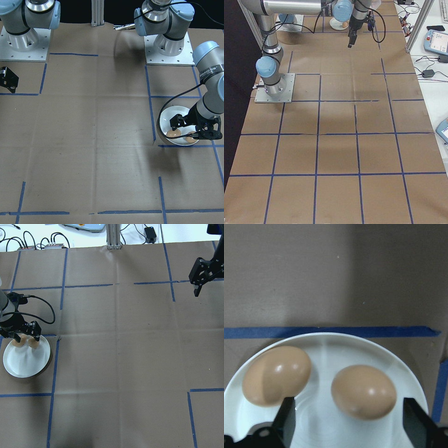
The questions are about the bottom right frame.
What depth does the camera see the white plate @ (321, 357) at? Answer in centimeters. 18.2 centimeters
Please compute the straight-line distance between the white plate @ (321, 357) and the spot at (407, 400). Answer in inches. 2.9 inches
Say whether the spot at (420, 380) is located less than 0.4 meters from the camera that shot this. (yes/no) yes
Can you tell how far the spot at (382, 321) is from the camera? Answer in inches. 7.3 inches
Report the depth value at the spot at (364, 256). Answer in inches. 6.7 inches
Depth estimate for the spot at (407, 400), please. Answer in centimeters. 14.2 centimeters
